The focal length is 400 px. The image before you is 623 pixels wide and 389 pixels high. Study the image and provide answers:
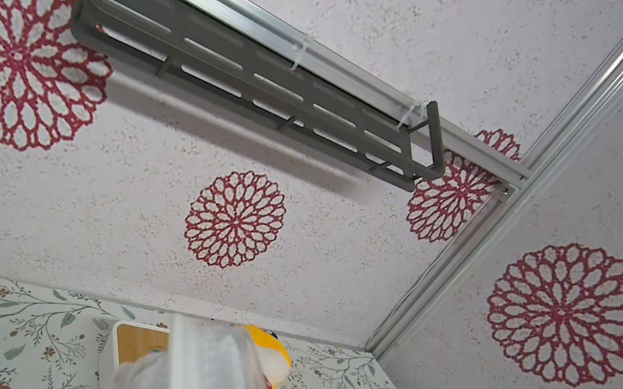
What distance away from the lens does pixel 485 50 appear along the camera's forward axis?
698 mm

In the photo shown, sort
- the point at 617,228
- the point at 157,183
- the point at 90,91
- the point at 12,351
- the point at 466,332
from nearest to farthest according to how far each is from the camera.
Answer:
1. the point at 12,351
2. the point at 90,91
3. the point at 157,183
4. the point at 617,228
5. the point at 466,332

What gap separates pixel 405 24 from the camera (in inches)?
24.14

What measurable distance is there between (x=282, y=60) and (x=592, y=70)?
0.544 m

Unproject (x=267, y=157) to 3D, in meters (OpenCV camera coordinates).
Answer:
(-0.071, -0.050, 0.607)

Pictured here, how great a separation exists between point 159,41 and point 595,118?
2.364ft

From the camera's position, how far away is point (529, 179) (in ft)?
2.754

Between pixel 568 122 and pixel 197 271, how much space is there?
2.126 ft

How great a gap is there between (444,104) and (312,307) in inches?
15.48

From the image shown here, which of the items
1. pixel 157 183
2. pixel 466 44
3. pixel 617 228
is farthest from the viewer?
pixel 617 228

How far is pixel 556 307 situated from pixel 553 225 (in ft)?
0.422

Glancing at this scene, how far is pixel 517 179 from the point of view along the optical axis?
2.738 feet

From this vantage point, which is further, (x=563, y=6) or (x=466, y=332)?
(x=466, y=332)

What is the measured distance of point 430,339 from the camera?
2.936 feet

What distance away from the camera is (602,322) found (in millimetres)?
734

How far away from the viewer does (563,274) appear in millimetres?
785

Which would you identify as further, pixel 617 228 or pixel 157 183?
pixel 617 228

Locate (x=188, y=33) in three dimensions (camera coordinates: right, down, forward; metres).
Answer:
(-0.124, -0.150, 0.400)

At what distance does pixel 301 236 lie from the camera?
2.336 ft

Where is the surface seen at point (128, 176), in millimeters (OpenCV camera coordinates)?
(-250, -26, 511)

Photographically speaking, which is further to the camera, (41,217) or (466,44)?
(466,44)

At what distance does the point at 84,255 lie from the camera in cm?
52.4

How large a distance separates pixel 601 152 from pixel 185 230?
66.3 cm
